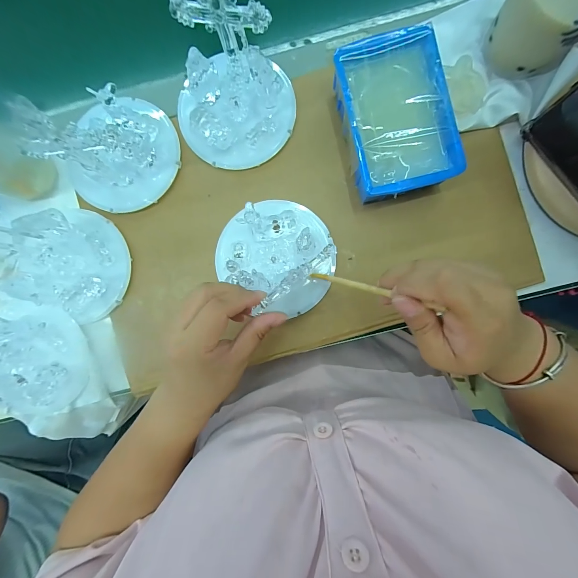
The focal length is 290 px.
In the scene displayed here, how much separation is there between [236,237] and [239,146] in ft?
0.338

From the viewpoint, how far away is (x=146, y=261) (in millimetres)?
339

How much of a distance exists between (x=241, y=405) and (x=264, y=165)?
0.287m

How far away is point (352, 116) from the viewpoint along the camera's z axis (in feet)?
0.887

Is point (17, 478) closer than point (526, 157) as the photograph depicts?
No

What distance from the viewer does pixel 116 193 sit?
324 mm

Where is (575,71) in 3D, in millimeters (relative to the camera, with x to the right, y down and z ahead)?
(266, -202, 266)

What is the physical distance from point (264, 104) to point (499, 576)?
1.343 ft

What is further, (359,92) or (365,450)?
(359,92)

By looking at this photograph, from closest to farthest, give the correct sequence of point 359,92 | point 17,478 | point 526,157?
1. point 359,92
2. point 526,157
3. point 17,478

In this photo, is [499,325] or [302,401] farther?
[302,401]

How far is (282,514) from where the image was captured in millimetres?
177

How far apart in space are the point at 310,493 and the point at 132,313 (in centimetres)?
27.1

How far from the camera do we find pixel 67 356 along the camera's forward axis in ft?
1.079

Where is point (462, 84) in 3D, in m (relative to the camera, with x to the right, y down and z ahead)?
(0.181, -0.213, 0.298)

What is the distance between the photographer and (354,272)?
32.0 centimetres

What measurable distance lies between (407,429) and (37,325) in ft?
1.223

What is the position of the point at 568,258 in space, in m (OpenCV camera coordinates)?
(0.308, -0.033, 0.316)

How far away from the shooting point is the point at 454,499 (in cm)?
17.2

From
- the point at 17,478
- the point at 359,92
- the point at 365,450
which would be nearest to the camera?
the point at 365,450

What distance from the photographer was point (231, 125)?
0.315 meters

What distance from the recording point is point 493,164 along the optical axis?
0.316 m

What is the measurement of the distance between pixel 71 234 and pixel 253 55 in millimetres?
274
